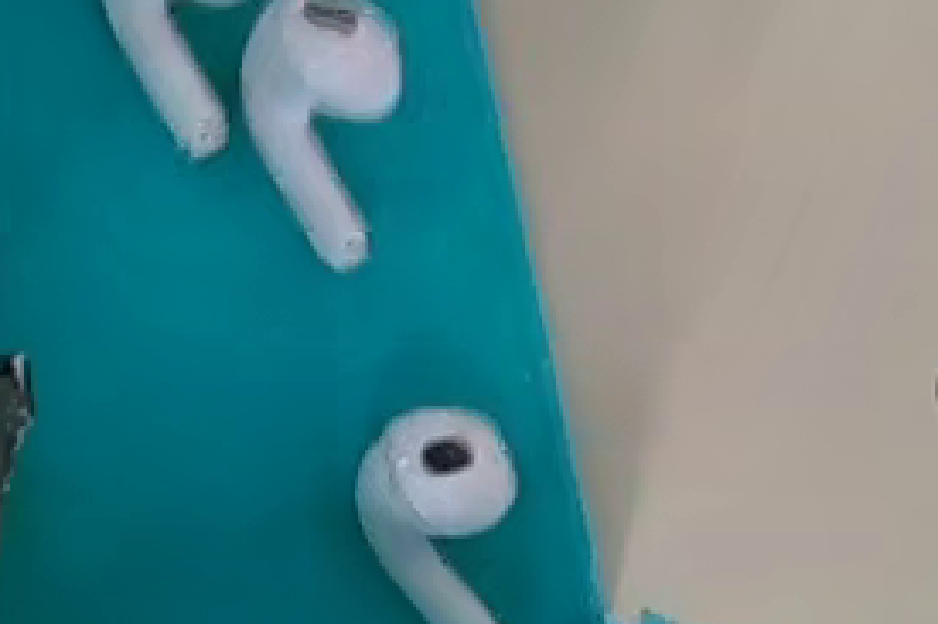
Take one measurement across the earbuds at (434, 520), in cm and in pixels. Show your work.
Actual size ~ 2.8 cm
Edges: (427, 622), (442, 408)
Apparent size = sqrt((442 - 427)**2 + (622 - 408)**2) = 215 px
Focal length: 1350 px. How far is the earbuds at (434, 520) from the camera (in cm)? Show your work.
Depth = focal length * actual size / apparent size = 1350 * 2.8 / 215 = 17.6 cm
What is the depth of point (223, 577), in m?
0.172
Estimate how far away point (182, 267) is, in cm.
17.8
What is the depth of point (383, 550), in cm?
17.4
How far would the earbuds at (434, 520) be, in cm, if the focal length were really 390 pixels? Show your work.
Depth = focal length * actual size / apparent size = 390 * 2.8 / 215 = 5.1 cm
